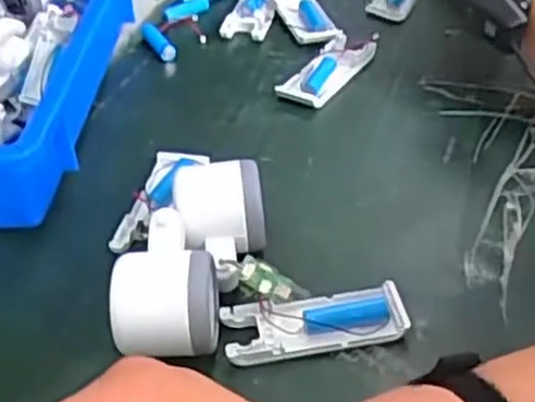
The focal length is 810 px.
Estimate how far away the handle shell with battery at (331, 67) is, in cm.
67.8
